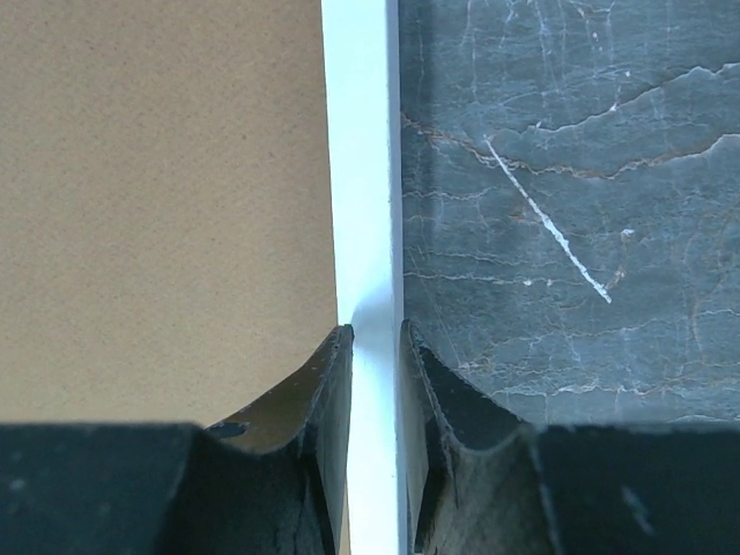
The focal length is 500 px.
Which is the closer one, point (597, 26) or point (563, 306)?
point (597, 26)

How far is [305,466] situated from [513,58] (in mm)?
138

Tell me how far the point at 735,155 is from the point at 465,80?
0.085m

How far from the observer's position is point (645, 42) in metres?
0.144

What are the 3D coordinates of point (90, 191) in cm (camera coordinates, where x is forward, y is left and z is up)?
(18.0, 10.0, 3.1)

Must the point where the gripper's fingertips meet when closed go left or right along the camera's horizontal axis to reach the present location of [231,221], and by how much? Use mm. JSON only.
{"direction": "left", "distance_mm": 49}

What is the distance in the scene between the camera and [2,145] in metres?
0.185

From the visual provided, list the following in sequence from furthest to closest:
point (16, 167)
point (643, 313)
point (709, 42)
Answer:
point (16, 167), point (643, 313), point (709, 42)

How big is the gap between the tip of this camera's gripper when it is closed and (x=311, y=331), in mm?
40

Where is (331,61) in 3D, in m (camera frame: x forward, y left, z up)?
(0.154, 0.012, 0.066)

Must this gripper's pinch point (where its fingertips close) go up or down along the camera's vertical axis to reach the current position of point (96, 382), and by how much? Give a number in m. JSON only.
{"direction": "down", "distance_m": 0.024}

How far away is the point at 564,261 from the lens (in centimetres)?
16.5

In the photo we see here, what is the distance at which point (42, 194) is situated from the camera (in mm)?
186

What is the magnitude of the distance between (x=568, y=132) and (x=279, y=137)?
3.62 inches

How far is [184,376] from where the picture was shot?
0.629 feet

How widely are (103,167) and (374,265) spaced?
102 millimetres

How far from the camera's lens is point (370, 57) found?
0.151 m

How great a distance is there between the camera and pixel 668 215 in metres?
0.156

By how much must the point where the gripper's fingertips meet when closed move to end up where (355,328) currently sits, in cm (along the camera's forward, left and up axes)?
(2.0, 0.6, 0.0)

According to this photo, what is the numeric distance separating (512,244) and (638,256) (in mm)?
40

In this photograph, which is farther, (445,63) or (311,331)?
(311,331)

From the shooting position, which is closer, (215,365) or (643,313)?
(643,313)

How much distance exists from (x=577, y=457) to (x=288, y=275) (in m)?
0.151

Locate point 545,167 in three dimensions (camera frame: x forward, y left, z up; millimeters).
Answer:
(158, -56, 35)

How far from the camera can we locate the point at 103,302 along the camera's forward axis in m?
0.188

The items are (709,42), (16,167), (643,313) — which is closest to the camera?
(709,42)

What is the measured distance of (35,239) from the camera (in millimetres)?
191
